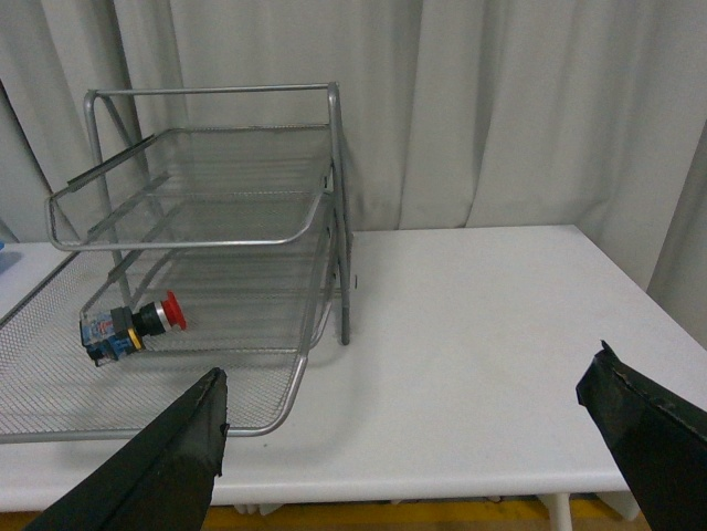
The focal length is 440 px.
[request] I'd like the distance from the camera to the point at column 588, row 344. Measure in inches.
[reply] 19.5
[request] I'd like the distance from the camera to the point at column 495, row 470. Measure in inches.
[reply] 14.2
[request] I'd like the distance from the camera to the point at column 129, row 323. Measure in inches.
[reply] 14.6
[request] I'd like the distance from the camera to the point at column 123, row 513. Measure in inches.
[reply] 2.5
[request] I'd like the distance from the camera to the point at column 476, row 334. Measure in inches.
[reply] 20.3
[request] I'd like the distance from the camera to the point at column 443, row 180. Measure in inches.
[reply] 27.0
